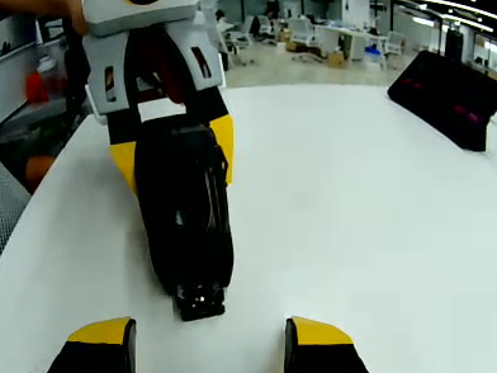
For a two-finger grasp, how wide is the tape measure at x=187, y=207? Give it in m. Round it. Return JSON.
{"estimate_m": 0.04}

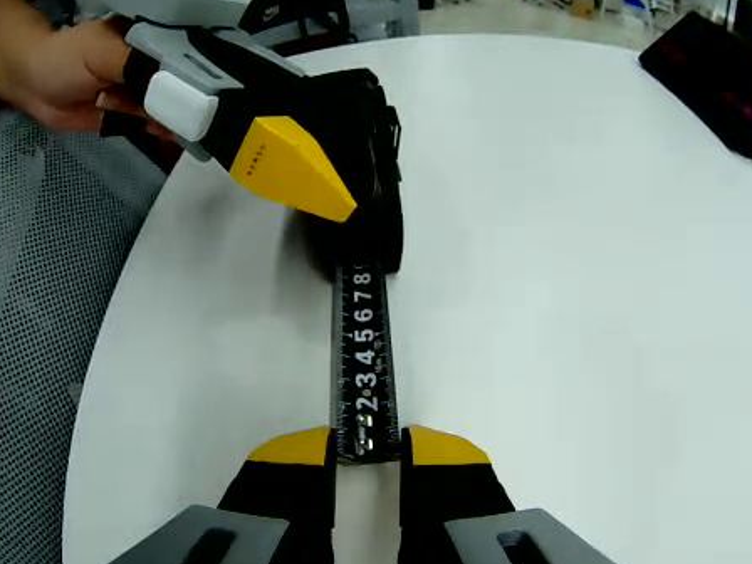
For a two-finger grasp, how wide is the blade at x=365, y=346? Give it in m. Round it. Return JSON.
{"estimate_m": 0.02}

